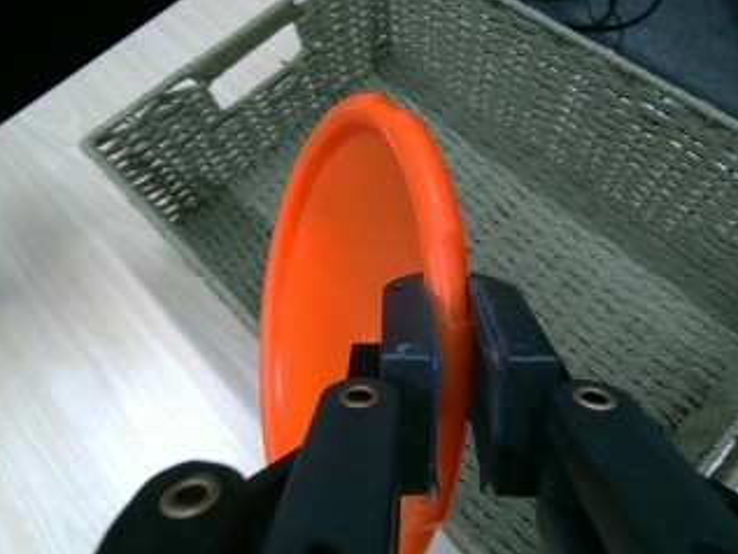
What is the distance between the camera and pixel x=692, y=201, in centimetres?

31.7

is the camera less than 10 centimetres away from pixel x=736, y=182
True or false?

false

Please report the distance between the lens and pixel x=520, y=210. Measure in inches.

15.2

